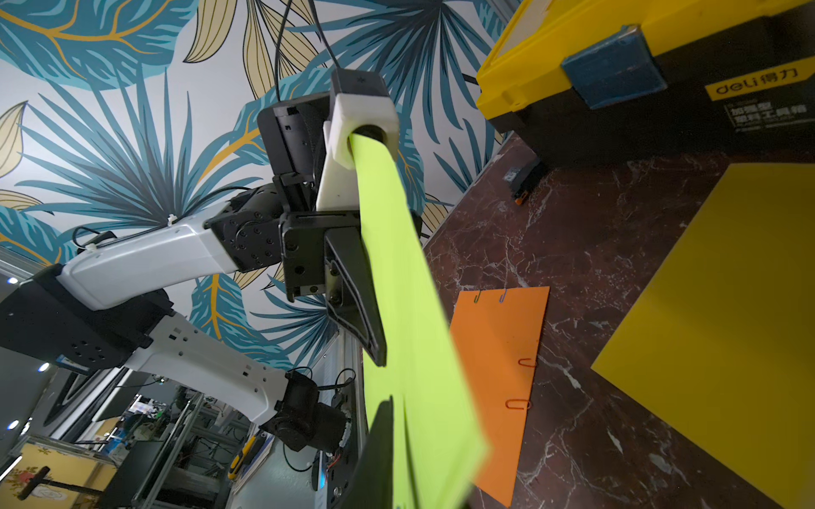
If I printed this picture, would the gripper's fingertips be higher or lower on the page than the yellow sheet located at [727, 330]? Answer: Lower
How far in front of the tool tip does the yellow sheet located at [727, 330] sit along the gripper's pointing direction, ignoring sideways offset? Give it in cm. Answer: 9.9 cm
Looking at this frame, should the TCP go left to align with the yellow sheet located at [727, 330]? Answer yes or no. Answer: No
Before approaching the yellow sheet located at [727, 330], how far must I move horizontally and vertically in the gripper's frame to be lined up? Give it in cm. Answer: Right 23.4 cm and down 5.1 cm
